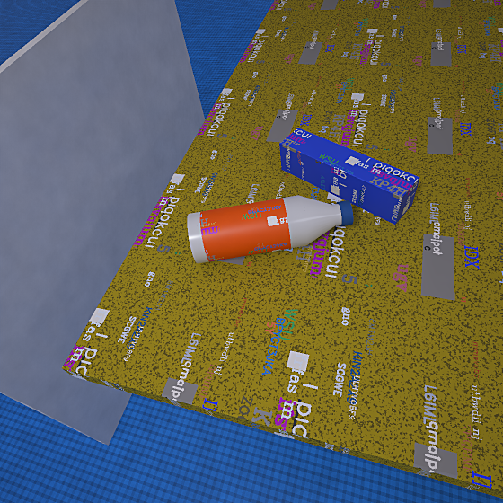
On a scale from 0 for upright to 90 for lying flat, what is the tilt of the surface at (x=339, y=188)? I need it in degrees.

0

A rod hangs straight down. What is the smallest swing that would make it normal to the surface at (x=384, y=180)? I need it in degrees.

0

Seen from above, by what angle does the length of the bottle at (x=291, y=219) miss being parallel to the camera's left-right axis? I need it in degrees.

6

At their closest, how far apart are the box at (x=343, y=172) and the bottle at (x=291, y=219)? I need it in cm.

2.9

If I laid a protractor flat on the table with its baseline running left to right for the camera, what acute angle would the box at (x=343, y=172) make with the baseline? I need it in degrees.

42

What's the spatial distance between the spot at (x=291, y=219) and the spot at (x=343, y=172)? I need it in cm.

10.6

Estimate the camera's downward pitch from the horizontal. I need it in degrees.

52

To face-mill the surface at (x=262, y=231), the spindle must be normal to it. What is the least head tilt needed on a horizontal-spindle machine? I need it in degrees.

40

